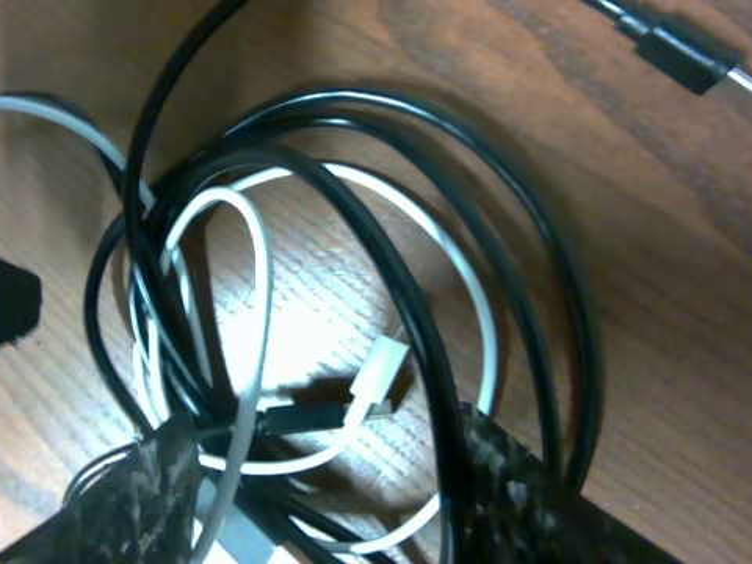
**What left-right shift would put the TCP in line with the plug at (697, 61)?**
8.7 cm right

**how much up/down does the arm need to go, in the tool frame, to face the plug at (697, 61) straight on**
6.9 cm up

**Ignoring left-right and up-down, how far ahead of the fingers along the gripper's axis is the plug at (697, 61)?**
5.2 cm

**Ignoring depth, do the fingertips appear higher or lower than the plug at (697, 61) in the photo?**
lower

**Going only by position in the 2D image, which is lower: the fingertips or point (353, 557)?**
point (353, 557)

